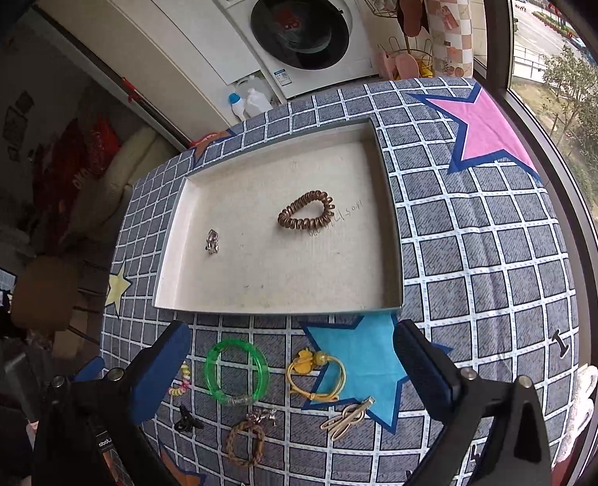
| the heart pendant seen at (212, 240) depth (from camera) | 292 millimeters |
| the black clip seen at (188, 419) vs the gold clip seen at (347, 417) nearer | The gold clip |
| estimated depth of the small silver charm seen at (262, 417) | 189 millimeters |
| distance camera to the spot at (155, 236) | 376 millimeters |
